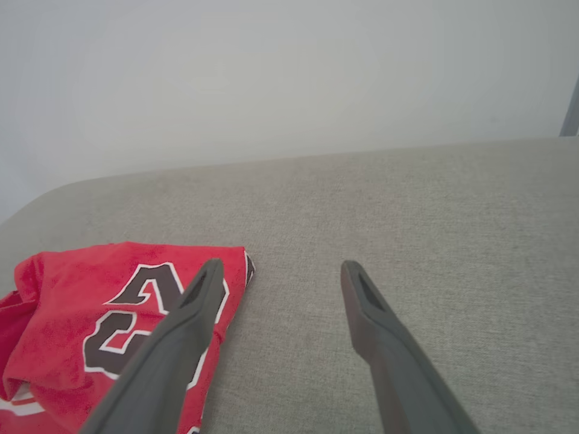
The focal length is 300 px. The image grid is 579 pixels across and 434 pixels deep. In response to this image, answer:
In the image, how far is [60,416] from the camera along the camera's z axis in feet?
0.551

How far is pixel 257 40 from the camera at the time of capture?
482 mm

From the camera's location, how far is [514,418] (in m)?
0.149

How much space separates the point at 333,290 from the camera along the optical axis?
22.4cm

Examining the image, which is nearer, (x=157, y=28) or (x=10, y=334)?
(x=10, y=334)

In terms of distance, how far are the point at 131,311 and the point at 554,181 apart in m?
0.367

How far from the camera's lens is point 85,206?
0.462m

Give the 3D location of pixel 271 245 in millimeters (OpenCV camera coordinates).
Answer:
(-17, 26, 275)

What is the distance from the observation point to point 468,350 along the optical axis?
0.177 m

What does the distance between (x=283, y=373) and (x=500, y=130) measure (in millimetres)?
515

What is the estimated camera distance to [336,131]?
0.550 meters

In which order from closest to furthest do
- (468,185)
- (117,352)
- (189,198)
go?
1. (117,352)
2. (468,185)
3. (189,198)

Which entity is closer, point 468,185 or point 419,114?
point 468,185

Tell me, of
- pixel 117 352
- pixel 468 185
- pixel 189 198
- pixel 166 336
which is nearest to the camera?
pixel 166 336

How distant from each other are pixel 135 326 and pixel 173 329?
0.135 metres

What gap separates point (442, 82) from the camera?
1.522 feet

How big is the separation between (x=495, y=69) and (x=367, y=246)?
1.272ft

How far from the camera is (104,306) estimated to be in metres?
0.196

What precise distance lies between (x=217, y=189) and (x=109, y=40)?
39.8 cm

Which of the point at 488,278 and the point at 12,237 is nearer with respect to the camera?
the point at 488,278

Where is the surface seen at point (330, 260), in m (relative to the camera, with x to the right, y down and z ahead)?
(0.034, 0.036, 0.246)

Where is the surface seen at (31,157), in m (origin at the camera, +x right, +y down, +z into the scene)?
(-0.743, -0.173, 0.809)

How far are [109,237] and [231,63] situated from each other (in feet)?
1.164
